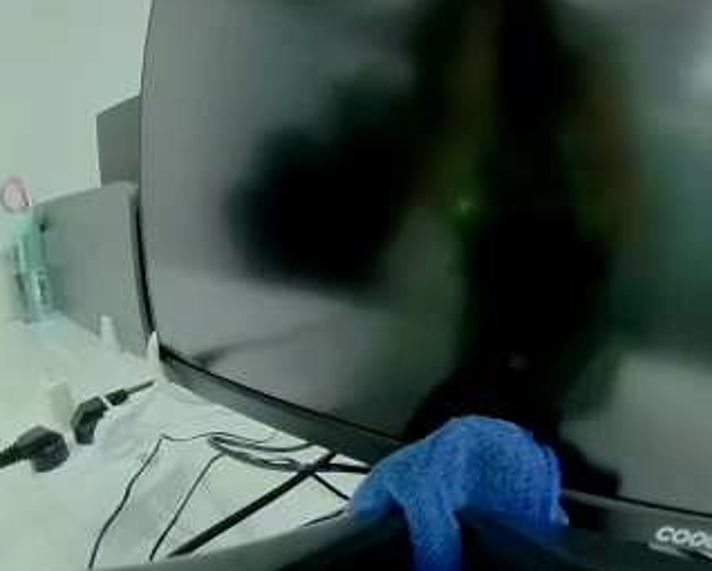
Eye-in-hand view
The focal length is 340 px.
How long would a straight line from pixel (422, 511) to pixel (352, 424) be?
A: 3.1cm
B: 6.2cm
B: 6.2cm

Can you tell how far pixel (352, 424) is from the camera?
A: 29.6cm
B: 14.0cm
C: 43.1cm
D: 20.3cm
B: 14.0cm

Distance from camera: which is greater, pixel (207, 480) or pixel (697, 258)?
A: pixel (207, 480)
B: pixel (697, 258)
A: pixel (207, 480)

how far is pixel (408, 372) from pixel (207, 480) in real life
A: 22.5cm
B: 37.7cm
A: 22.5cm

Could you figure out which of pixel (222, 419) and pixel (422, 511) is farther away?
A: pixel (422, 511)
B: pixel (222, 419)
B: pixel (222, 419)

